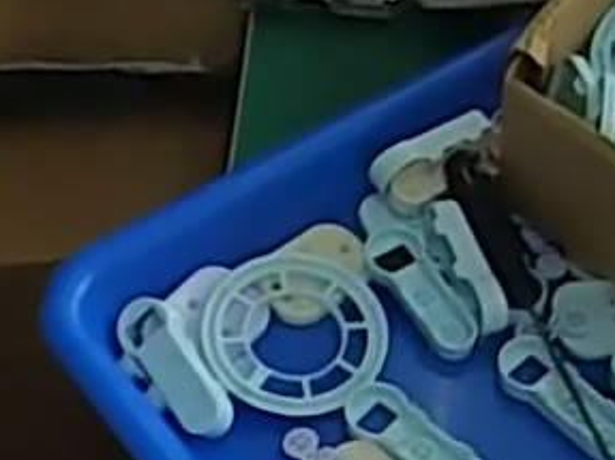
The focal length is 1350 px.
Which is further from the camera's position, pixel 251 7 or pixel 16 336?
pixel 16 336

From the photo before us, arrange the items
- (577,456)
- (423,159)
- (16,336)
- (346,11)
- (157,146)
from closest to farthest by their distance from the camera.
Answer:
1. (577,456)
2. (423,159)
3. (346,11)
4. (16,336)
5. (157,146)

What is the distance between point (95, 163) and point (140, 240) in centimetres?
37.8

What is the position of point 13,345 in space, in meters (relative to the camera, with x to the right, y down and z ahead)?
(-0.150, 0.059, 0.692)

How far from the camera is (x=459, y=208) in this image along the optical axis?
44.3 centimetres

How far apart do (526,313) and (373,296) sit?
0.163 feet

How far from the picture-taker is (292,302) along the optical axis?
43.6cm

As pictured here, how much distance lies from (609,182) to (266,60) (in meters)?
0.206

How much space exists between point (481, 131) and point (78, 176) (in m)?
0.356

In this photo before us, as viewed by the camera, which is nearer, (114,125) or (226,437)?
(226,437)

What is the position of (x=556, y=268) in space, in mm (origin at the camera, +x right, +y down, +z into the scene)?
(83, 13, 446)

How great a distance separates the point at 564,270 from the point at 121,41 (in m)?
0.481

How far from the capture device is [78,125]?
0.807 meters

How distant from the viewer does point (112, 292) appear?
0.421m

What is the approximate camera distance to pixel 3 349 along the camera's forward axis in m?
0.694

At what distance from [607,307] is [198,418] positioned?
137mm

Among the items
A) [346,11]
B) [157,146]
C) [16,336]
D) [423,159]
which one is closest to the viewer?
[423,159]

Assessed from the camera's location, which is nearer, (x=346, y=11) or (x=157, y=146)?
(x=346, y=11)

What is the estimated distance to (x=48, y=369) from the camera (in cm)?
69.9

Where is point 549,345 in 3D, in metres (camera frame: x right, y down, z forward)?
(0.076, 0.036, 0.419)

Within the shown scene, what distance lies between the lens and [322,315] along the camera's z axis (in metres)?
0.437

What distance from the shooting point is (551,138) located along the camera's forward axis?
0.403 metres

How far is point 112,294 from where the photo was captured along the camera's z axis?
42.2 centimetres
